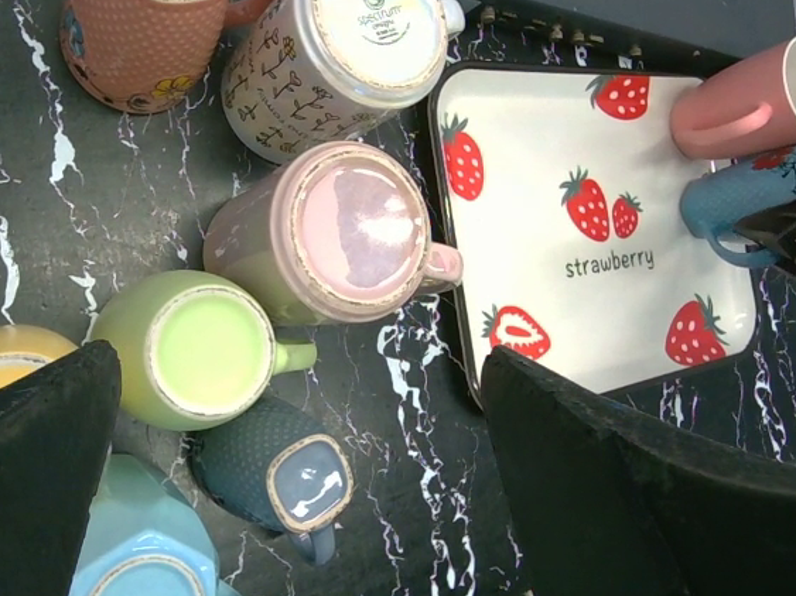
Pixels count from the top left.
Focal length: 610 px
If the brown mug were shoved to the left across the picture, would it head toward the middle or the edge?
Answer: the edge
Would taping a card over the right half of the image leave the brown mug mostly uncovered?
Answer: yes
